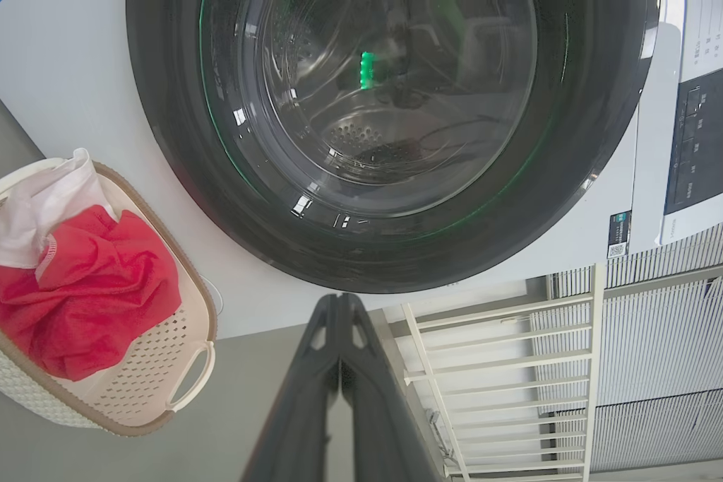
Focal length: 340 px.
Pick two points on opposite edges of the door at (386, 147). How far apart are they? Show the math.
Physical span ≈ 47.5 cm
Endpoints: (160, 147), (616, 147)
Span in pixels = 616 - 160 = 456 px
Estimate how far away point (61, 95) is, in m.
0.401
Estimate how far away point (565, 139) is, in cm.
33.9
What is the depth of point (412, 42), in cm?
35.0
